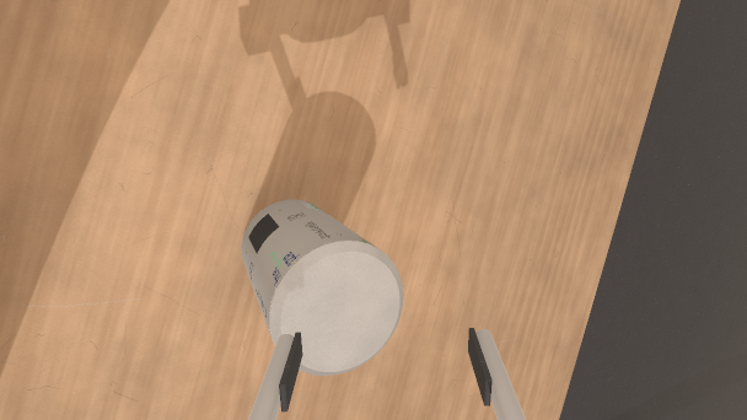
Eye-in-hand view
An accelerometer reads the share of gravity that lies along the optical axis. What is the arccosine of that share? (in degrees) 26 degrees
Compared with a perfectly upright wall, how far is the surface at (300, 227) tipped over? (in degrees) 0 degrees
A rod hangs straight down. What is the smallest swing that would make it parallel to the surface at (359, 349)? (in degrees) 90 degrees
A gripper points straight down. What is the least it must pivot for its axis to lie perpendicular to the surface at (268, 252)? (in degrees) 90 degrees
